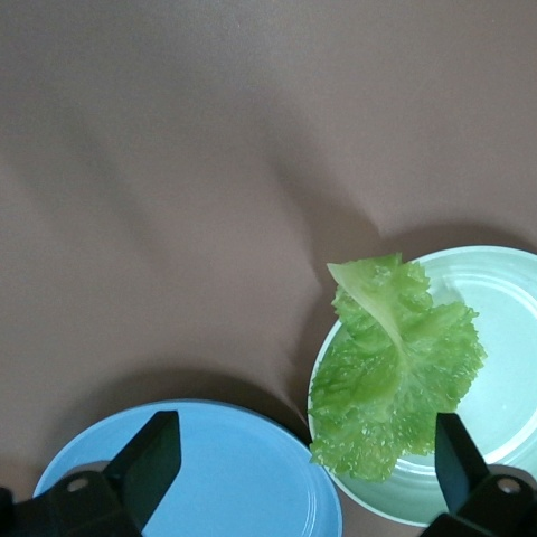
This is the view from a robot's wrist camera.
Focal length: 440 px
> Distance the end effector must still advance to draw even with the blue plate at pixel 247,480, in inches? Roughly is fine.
4 in
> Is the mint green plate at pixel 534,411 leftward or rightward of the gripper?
Right
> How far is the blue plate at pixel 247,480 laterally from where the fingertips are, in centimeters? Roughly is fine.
Left: 5 cm
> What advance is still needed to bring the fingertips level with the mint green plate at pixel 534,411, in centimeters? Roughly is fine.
13 cm
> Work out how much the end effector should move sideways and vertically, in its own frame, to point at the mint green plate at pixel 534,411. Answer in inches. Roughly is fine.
Right: 6 in, down: 2 in
